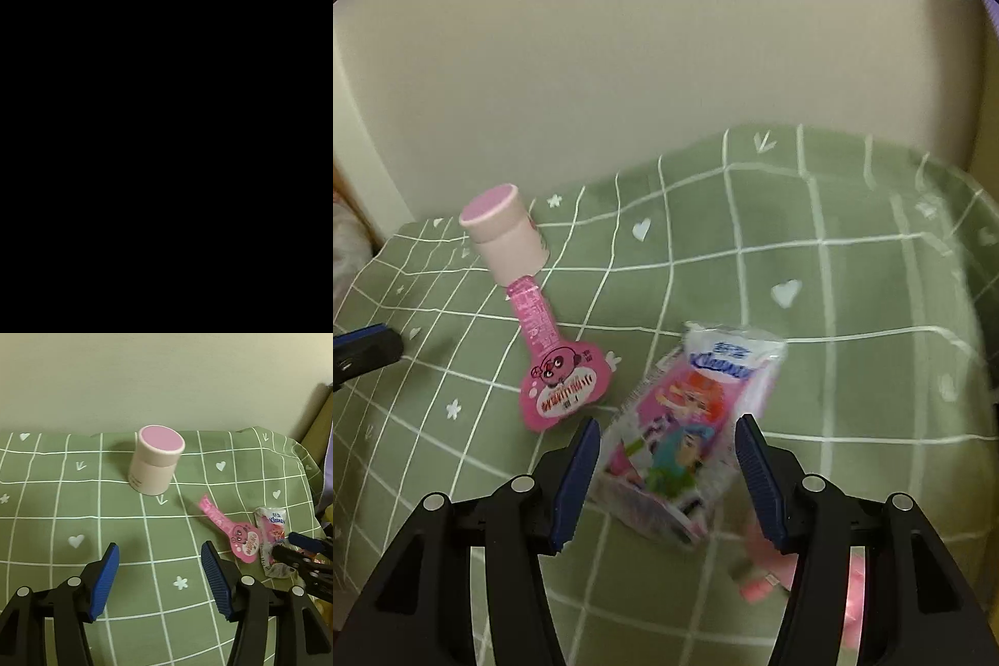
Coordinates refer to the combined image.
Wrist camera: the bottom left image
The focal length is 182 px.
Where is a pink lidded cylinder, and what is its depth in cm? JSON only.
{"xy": [155, 463], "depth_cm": 17.1}
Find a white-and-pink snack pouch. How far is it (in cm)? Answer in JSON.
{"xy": [271, 533], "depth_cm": 20.5}
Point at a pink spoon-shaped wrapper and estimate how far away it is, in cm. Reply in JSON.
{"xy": [238, 533], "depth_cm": 18.8}
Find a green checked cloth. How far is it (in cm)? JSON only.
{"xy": [43, 521], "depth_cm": 15.6}
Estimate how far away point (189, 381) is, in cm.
20.0
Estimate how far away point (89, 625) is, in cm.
11.6
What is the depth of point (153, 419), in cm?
24.1
